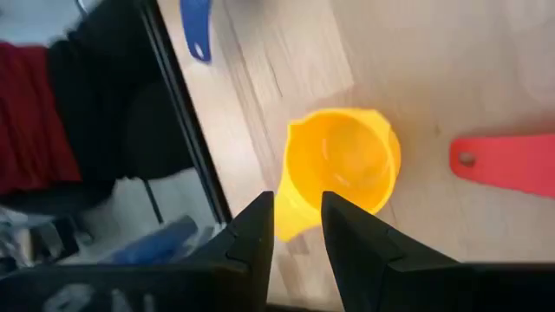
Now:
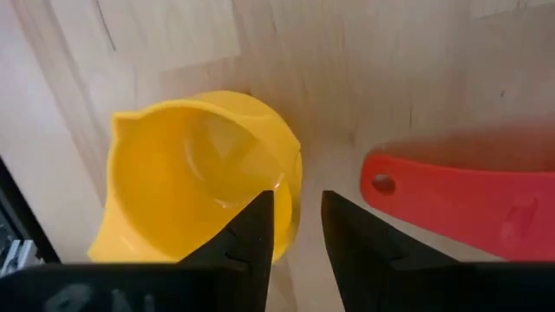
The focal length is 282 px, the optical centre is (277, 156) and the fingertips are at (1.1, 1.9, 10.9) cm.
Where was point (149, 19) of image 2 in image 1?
[300, 76]
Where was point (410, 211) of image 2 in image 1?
[490, 175]
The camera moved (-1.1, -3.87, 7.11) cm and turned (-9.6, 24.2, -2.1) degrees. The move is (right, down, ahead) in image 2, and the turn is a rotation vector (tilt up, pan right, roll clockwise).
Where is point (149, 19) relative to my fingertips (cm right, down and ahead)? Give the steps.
Same point in image 1: (300, 76)
Lens distortion: small, but the shift is too small to rely on once the turn is undone
Depth by eye ≈ 12.2 cm
Right of the camera = (x - centre x) · depth / focal length = (149 - 277) · 12.2 / 282 = -5.5 cm
Down from the camera = (y - centre y) · depth / focal length = (19 - 156) · 12.2 / 282 = -5.9 cm
From the fingertips = (right, down, depth) - fingertips = (-5.5, -5.9, 12.2) - (1.1, 1.9, 10.9) = (-6.6, -7.8, 1.3) cm
Would closing now pinch that exact spot? no
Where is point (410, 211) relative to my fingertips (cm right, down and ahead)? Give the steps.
Same point in image 1: (490, 175)
Lens distortion: small
Without the rotation = (490, 175) rotated by (9.6, -24.2, 2.1) degrees = (342, 132)
Shift in y = 132 - 211 = -79 px
Pixels from centre = 132 - 156 = -24 px
Depth = (focal length · move down - pixels from centre · move ahead) / shift = (282 · (-3.87) - (-24) · 7.11) / (-79) = (-1091.34 - (-170.64)) / (-79) = -920.7 / (-79) = 11.7 cm
Right of the camera = (x - centre x) · depth / focal length = (410 - 277) · 11.7 / 282 = 5.5 cm
Down from the camera = (y - centre y) · depth / focal length = (211 - 156) · 11.7 / 282 = 2.3 cm
From the fingertips = (right, down, depth) - fingertips = (5.5, 2.3, 11.7) - (1.1, 1.9, 10.9) = (4.4, 0.4, 0.8) cm
Would closing now pinch that exact spot? maybe
